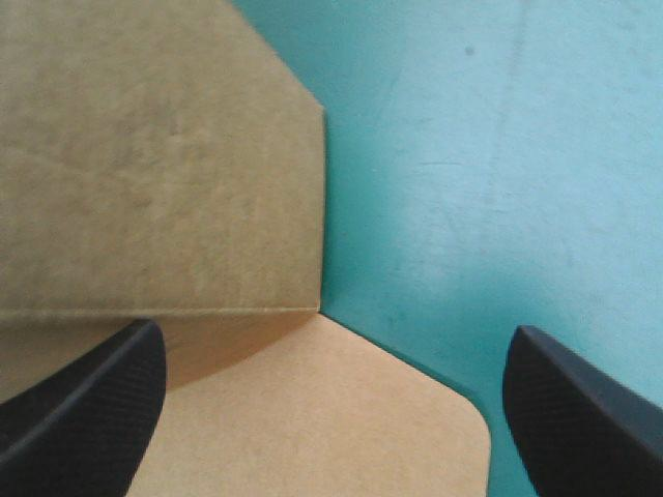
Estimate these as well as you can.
* **the surface at (628, 69) range from camera:** 22.1 cm
* **camera range to the surface at (364, 176):** 25.3 cm
* **measured depth of the surface at (414, 47):** 25.0 cm
* **camera range to the surface at (270, 443):** 25.3 cm
* **range to the surface at (336, 156):** 25.8 cm
